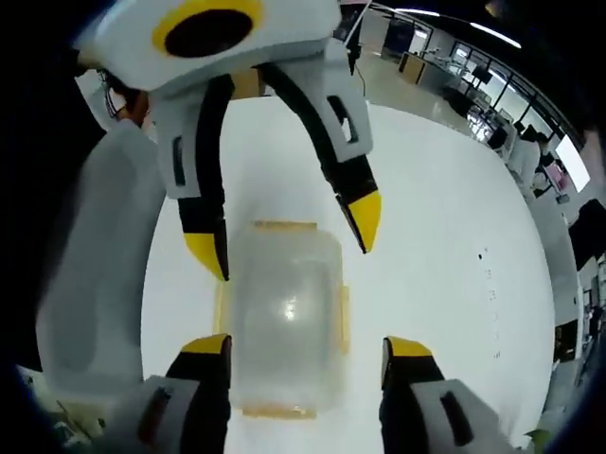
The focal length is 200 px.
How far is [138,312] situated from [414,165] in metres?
0.62

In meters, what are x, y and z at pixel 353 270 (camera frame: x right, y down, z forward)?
(0.065, 0.036, 0.253)

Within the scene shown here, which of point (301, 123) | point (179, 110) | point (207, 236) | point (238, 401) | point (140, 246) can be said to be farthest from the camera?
point (301, 123)

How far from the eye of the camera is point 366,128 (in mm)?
83

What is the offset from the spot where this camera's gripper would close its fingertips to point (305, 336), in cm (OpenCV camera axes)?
(-1.0, 5.3, 8.8)

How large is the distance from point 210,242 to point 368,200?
96mm

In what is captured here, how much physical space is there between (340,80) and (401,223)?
10.46 inches

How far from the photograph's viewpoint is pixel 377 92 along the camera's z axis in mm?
2162

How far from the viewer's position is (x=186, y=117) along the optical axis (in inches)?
2.70

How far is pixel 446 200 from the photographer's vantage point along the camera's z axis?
1.075ft

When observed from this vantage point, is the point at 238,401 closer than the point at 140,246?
Yes

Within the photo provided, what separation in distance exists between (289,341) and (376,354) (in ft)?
0.36

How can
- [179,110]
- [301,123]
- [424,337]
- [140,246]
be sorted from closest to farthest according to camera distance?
[179,110], [424,337], [140,246], [301,123]

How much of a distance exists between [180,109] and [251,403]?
27.7cm

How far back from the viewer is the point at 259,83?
137.9 centimetres

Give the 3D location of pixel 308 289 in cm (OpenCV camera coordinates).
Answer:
(0.5, 5.7, 23.9)

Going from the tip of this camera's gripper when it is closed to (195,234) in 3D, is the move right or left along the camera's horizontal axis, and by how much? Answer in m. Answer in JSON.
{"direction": "left", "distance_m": 0.077}

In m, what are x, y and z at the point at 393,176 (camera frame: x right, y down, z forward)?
(0.169, -0.127, 0.335)

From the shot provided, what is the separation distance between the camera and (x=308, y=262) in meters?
0.25

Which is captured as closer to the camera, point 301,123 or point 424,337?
point 424,337

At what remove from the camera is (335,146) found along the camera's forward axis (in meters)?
0.09

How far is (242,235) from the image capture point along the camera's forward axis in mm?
263

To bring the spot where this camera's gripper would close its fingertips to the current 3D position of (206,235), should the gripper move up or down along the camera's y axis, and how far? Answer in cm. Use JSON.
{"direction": "up", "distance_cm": 6.0}

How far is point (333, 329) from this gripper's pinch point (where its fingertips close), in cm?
10.7

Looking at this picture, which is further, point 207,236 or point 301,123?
point 301,123

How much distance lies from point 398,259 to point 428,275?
2.32 inches

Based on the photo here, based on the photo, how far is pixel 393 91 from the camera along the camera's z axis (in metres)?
2.30
